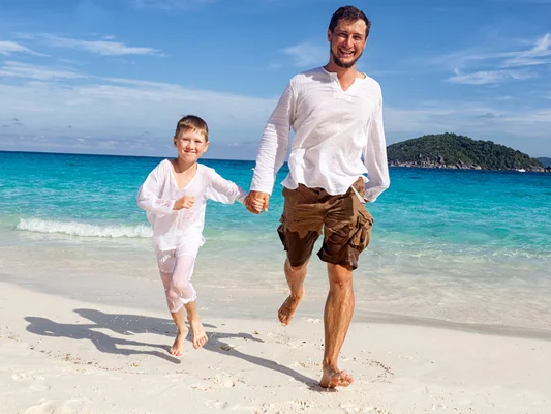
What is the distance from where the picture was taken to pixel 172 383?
11.6ft

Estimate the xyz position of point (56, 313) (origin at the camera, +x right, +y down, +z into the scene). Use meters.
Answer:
(-2.11, 1.02, 5.61)

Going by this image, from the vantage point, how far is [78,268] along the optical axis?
26.4 ft

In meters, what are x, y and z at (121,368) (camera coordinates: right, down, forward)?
(-1.08, 1.13, 4.06)

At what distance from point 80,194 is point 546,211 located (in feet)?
57.0

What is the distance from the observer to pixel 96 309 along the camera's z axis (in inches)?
229

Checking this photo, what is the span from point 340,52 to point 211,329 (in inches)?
110

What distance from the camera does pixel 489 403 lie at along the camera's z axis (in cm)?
370

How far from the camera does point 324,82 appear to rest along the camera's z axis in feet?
12.8

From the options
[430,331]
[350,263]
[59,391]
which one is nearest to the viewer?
[59,391]

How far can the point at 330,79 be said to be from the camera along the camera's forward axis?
3.91 meters

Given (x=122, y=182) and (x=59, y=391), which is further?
(x=122, y=182)

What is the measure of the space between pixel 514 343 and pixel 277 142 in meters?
2.92

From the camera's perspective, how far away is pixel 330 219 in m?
3.99

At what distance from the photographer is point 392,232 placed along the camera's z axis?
1316cm

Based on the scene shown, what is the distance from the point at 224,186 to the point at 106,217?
11.1m

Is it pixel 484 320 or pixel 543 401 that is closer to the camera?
pixel 543 401

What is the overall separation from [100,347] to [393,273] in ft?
15.8

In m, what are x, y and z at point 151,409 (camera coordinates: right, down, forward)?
(-0.67, 1.10, 3.15)

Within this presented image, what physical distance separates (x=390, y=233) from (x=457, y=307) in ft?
21.2

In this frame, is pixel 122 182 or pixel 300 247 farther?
pixel 122 182

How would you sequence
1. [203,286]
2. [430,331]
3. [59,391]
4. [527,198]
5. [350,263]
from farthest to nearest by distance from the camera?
1. [527,198]
2. [203,286]
3. [430,331]
4. [350,263]
5. [59,391]

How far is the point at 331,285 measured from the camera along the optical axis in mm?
3923
